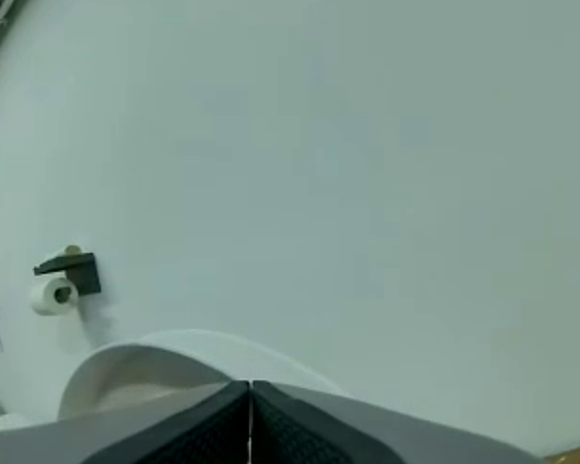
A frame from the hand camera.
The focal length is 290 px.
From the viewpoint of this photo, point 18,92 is 757 millimetres away.
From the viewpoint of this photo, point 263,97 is 406 millimetres away.
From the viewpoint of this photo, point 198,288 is 461 millimetres away.
